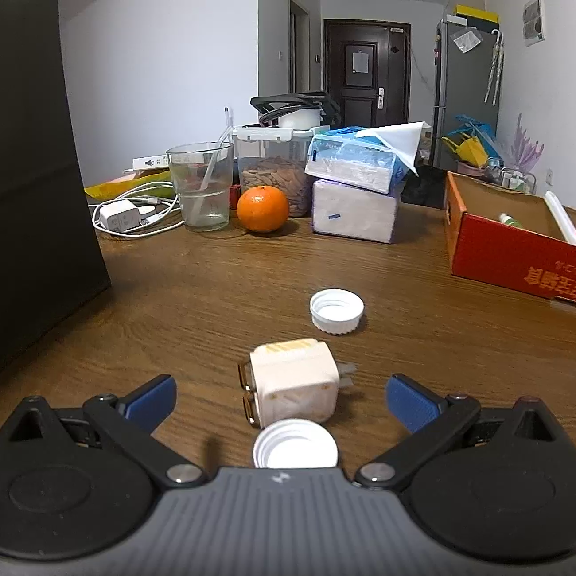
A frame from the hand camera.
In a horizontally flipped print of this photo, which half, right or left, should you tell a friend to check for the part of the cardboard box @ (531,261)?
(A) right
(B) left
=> B
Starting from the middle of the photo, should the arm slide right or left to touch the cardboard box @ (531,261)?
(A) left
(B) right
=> B
